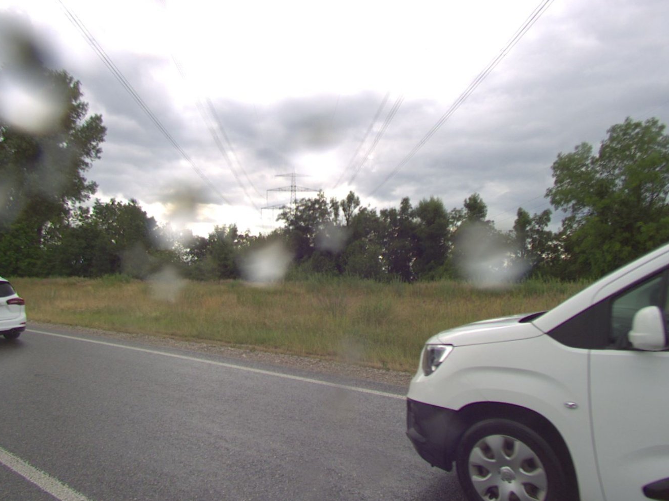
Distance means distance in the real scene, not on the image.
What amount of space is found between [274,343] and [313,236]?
136ft

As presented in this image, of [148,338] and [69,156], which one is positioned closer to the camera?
[148,338]

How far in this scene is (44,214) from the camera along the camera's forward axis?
2579 inches

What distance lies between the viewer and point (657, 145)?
38.2 m

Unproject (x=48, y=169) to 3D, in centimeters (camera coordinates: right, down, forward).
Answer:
(-3793, -1044, 6534)

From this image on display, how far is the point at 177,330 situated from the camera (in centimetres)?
1302

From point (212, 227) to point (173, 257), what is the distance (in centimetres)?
1224

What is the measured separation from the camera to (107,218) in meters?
65.6

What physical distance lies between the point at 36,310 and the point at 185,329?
13.9ft

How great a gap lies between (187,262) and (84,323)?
48.0m

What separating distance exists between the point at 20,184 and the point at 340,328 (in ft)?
228

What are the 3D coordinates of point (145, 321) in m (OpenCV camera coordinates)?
(-5.65, 2.07, 14.78)

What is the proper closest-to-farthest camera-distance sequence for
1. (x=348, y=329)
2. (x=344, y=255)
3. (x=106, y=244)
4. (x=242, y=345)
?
1. (x=242, y=345)
2. (x=348, y=329)
3. (x=344, y=255)
4. (x=106, y=244)

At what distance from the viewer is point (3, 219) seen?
61.9 m

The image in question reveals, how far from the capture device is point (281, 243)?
205ft

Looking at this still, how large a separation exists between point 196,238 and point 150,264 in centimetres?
964

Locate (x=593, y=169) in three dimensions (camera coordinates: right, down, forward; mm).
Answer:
(21974, -6740, 45031)

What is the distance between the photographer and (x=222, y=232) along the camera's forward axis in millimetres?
64391

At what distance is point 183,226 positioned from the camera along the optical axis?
62509 millimetres

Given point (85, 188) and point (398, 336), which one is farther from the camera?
point (85, 188)

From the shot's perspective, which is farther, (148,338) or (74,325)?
(74,325)

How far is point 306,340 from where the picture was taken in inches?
428

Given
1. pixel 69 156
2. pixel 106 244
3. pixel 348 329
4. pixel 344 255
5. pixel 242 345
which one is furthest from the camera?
pixel 69 156
